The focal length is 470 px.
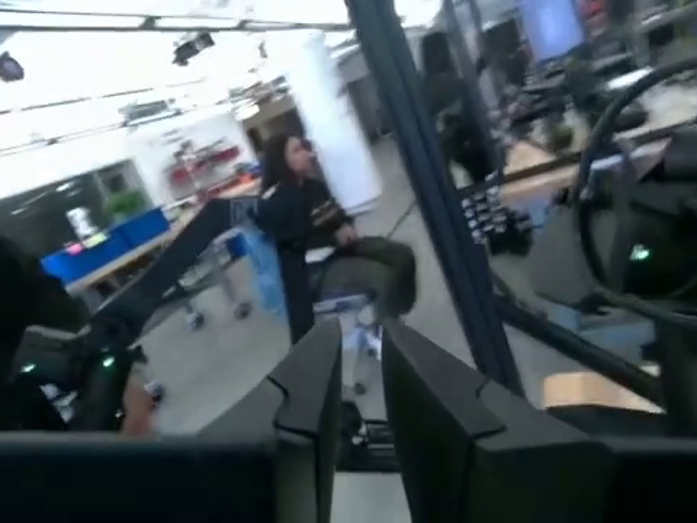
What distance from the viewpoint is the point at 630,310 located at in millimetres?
261

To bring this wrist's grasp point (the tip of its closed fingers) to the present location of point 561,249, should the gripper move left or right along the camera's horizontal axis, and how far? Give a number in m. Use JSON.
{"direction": "right", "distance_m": 0.118}

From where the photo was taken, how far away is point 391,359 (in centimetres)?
9.5

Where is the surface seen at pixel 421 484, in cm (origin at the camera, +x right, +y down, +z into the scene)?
(1.2, 3.8, 8.0)

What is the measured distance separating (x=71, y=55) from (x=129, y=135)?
2.615ft

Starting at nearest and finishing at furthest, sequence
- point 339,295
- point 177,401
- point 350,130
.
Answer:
point 339,295, point 177,401, point 350,130

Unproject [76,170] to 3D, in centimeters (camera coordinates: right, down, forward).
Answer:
(-241.8, -80.5, 403.2)

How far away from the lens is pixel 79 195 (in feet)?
13.071

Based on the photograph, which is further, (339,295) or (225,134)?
(225,134)

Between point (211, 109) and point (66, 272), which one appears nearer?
point (66, 272)

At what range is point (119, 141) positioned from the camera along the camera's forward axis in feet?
14.095

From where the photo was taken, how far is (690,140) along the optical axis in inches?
11.44

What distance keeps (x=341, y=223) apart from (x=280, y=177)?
413 mm

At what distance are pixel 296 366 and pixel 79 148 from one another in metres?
4.761

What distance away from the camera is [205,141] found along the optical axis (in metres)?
4.660

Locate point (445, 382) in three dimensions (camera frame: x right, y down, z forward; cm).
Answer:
(1.5, 1.9, 7.5)

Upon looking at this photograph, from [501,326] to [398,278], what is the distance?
173.6 centimetres

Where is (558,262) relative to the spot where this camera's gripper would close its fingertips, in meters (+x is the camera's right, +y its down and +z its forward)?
(0.117, -0.018, 0.170)

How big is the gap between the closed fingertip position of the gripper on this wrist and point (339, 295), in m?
2.156

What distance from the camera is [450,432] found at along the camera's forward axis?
0.218ft

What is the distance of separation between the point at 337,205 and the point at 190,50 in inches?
119.56

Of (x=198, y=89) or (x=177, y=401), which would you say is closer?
(x=177, y=401)

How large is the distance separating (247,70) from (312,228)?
3.125 m

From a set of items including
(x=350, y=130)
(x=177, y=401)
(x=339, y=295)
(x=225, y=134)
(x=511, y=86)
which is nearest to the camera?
(x=339, y=295)

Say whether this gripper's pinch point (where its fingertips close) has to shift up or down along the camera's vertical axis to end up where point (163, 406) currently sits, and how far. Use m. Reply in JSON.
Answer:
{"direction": "down", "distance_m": 0.943}

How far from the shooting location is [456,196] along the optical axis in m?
0.468

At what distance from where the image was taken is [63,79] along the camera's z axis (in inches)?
151.29
